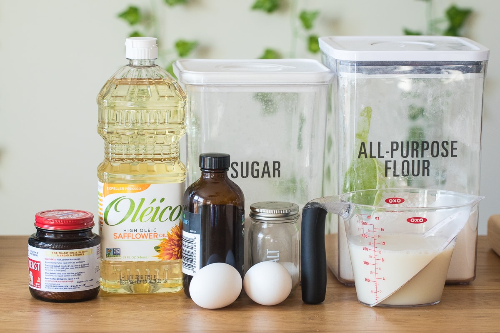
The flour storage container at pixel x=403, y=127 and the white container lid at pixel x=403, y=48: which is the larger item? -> flour storage container
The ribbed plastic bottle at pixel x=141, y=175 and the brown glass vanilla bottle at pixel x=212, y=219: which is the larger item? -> ribbed plastic bottle
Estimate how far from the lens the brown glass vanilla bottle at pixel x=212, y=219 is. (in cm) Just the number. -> 84.9
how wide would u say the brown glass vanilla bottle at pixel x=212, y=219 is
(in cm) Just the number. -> 6.0
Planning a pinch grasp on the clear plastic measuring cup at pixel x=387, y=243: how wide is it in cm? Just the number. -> 11.4
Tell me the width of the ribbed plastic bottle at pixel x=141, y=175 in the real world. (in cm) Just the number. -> 9.0
